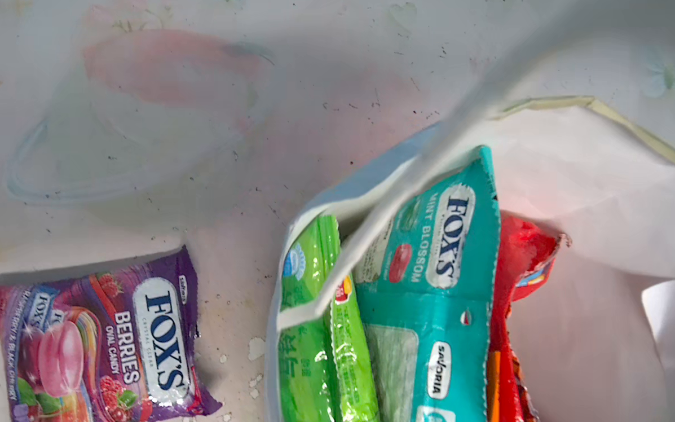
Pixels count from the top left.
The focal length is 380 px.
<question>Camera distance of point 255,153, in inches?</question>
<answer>Somewhere near 15.0 inches.</answer>
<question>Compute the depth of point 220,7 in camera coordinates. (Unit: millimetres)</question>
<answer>About 418 millimetres.</answer>
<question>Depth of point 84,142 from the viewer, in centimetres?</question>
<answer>Somewhere near 34.2 centimetres.</answer>
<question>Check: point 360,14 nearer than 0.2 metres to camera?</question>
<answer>No.</answer>
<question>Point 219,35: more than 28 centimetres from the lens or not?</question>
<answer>Yes.</answer>
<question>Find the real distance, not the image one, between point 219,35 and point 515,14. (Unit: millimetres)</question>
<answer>Around 354 millimetres.</answer>
